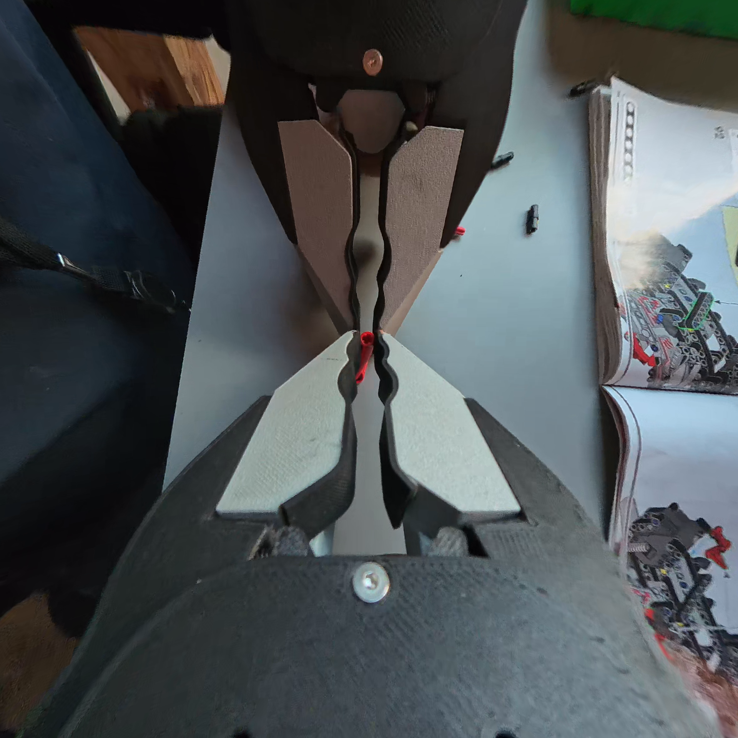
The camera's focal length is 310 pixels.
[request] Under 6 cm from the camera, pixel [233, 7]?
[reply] No
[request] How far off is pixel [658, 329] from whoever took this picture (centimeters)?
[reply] 17.3 cm
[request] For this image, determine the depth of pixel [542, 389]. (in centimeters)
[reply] 18.0 cm
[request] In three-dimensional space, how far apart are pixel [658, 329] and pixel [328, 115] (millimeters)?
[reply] 199 mm
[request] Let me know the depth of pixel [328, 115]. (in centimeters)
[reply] 11.3 cm
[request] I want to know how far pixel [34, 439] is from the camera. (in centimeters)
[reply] 15.1 cm
